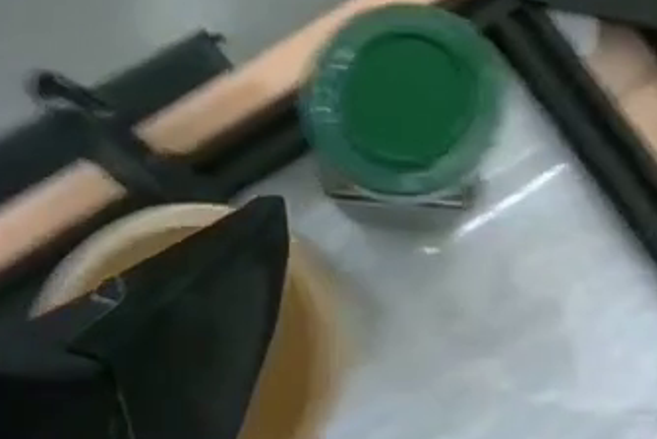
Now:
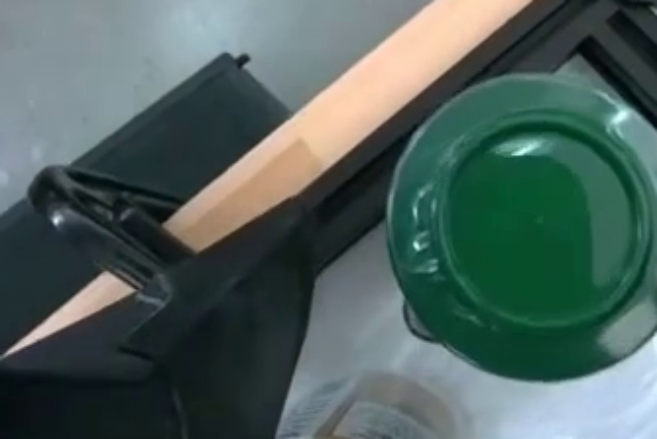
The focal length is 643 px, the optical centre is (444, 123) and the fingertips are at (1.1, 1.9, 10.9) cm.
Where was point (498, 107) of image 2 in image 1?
[383, 26]
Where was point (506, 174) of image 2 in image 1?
[383, 69]
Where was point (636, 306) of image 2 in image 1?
[458, 149]
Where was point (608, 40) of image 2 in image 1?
[510, 29]
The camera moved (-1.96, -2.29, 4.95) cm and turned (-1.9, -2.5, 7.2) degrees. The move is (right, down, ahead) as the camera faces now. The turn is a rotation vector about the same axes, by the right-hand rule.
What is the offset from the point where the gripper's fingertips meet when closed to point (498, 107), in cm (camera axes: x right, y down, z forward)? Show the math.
Same point in image 1: (383, 26)
Lens distortion: small
Corrected for the turn = (383, 26) rotated by (1.9, 2.5, -7.2) degrees = (398, 11)
Shift in x = 398 − 498 = -100 px
Pixels from centre = 398 − 444 = -46 px
Depth = (focal length × move right − pixels from centre × move ahead) ÷ shift = (643 × (-1.96) − (-46) × 4.95) ÷ (-100) = (-1260.28 − (-227.7)) ÷ (-100) = -1032.58 ÷ (-100) = 10.3 cm
Right of the camera = (x − centre x) × depth ÷ focal length = (498 − 444) × 10.3 ÷ 643 = 0.9 cm
Down from the camera = (y − centre y) × depth ÷ focal length = (107 − 123) × 10.3 ÷ 643 = -0.3 cm
From the fingertips = (right, down, depth) − fingertips = (0.9, -0.3, 10.3) − (1.1, 1.9, 10.9) = (-0.2, -2.2, -0.6) cm
If I closed now, would that point be between the fingertips? no
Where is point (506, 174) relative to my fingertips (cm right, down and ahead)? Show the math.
Same point in image 1: (383, 69)
Lens distortion: small
Corrected for the turn = (383, 69) rotated by (1.9, 2.5, -7.2) degrees = (403, 54)
Shift in y = 54 − 174 = -120 px
Pixels from centre = 54 − 123 = -69 px
Depth = (focal length × move down − pixels from centre × move ahead) ÷ shift = (643 × (-2.29) − (-69) × 4.95) ÷ (-120) = (-1472.47 − (-341.55)) ÷ (-120) = -1130.92 ÷ (-120) = 9.4 cm
Right of the camera = (x − centre x) × depth ÷ focal length = (506 − 444) × 9.4 ÷ 643 = 0.9 cm
Down from the camera = (y − centre y) × depth ÷ focal length = (174 − 123) × 9.4 ÷ 643 = 0.7 cm
From the fingertips = (right, down, depth) − fingertips = (0.9, 0.7, 9.4) − (1.1, 1.9, 10.9) = (-0.2, -1.2, -1.5) cm
If I closed now, would that point be between the fingertips? maybe
